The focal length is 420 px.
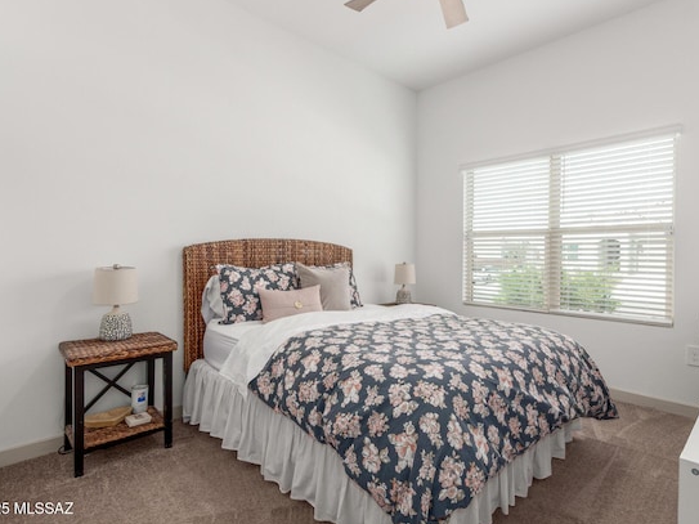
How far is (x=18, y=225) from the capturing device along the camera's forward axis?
2.37 m

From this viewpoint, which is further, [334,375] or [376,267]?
[376,267]

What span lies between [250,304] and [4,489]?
4.87ft

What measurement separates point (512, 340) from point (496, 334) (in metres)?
0.14

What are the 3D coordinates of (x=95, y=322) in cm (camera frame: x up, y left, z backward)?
(-36, 152, -261)

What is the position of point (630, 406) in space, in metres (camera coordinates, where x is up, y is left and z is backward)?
(-1.09, -2.12, -3.03)

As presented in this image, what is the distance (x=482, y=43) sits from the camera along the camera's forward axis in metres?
3.53

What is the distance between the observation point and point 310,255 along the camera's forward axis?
3.64 meters

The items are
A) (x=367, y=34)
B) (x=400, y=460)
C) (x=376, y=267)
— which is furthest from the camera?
(x=376, y=267)

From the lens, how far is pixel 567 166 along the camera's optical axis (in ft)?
11.3

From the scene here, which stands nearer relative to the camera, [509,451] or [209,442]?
[509,451]

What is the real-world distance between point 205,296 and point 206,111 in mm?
1334

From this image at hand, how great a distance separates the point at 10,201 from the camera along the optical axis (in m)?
2.34

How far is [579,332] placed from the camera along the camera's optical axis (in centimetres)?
338

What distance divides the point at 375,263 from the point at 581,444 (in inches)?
94.9

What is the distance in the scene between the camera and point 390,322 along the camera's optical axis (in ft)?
8.72

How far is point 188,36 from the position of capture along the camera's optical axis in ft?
9.73

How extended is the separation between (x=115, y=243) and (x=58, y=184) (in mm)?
435

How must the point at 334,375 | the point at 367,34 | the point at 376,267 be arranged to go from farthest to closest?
1. the point at 376,267
2. the point at 367,34
3. the point at 334,375

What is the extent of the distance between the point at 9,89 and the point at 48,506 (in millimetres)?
2106

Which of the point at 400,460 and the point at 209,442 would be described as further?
the point at 209,442

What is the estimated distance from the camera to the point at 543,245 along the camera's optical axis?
3.62m

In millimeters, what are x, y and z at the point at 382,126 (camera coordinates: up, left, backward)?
(1413, -357, -4320)
